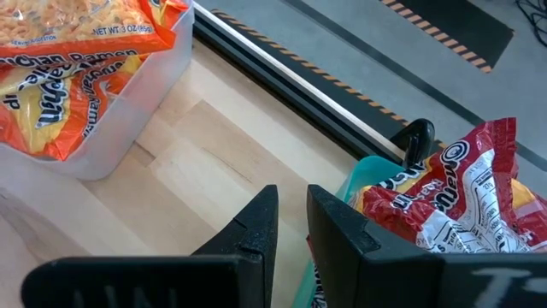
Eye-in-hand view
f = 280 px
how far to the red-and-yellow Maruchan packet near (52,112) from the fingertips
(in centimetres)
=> 18.4
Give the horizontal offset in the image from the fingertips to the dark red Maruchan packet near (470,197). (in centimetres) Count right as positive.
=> +7.8
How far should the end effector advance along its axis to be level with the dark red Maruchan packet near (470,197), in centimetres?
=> 1.4
